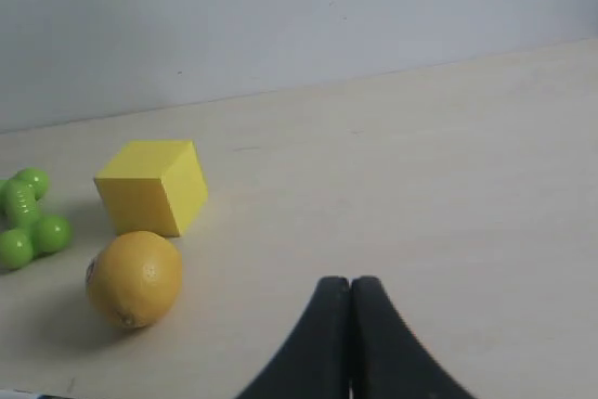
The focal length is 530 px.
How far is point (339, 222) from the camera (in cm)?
43.3
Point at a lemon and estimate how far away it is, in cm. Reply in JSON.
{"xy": [135, 274], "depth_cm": 33.6}
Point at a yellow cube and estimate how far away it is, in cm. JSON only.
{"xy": [153, 188], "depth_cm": 42.0}
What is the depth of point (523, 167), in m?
0.47
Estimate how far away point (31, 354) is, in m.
0.35
